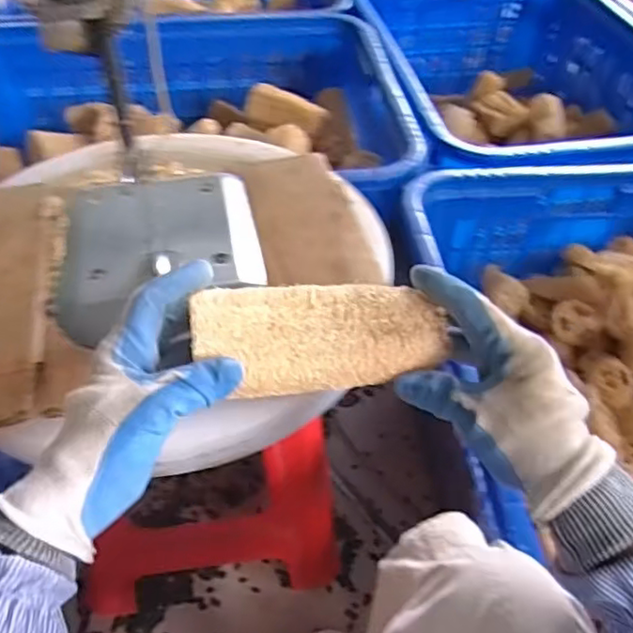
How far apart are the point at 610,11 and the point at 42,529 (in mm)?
1632

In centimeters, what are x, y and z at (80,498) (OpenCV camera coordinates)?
(-12.6, 9.7, 32.9)

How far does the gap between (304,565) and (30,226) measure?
0.562 m

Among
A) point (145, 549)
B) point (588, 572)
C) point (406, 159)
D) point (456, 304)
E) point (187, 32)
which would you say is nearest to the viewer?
point (588, 572)

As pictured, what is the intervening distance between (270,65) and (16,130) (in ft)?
1.906

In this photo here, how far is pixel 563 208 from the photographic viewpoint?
3.521 feet

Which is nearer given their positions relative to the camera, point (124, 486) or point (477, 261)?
point (124, 486)

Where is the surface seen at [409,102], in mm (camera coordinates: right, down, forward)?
(159, -368, 1091)

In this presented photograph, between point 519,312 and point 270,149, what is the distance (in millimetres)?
454

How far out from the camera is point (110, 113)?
4.088 feet

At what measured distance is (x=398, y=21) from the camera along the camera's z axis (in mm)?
1695

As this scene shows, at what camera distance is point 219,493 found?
3.283 feet

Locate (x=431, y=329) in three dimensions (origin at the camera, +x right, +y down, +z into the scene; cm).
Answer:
(7.2, 0.8, 39.4)

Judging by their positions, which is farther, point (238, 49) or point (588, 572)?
point (238, 49)

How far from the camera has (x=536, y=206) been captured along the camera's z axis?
3.391 ft

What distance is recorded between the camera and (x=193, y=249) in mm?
625

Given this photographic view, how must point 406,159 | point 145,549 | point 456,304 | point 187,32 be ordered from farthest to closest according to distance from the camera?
point 187,32 > point 406,159 > point 145,549 > point 456,304

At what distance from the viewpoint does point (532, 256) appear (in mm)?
1078

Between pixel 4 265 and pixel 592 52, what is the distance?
145.4 cm

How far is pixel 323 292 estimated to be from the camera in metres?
0.415

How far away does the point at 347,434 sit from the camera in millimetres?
1090

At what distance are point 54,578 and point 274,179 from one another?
50.5 centimetres

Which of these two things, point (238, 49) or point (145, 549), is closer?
point (145, 549)
